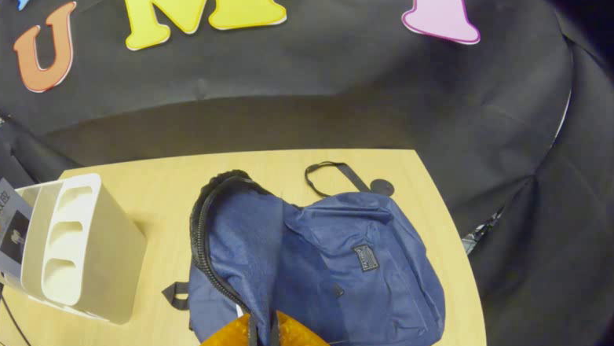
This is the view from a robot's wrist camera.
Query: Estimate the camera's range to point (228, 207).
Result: 17.1 centimeters
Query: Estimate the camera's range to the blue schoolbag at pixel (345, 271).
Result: 33.7 centimeters
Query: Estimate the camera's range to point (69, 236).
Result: 22.5 centimeters
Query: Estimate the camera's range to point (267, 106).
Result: 49.9 centimeters
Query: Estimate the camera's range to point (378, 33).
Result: 38.0 centimeters
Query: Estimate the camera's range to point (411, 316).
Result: 26.9 centimeters
